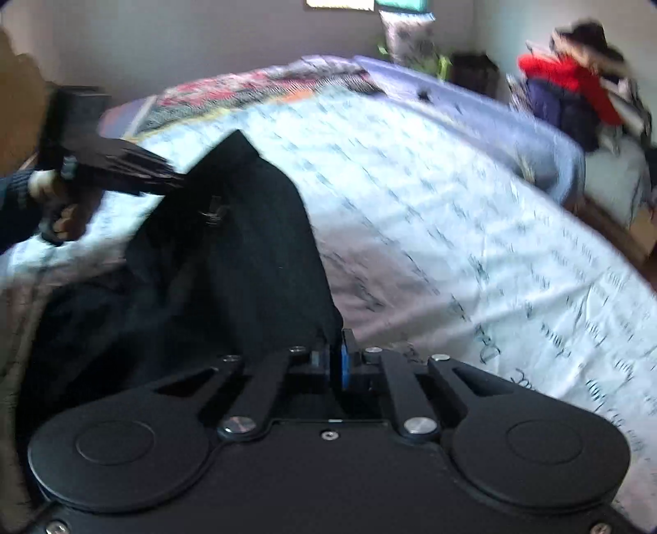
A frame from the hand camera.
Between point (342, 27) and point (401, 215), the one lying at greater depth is point (342, 27).
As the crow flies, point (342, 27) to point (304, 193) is 2.23 m.
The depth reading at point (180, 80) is 1.63 m.
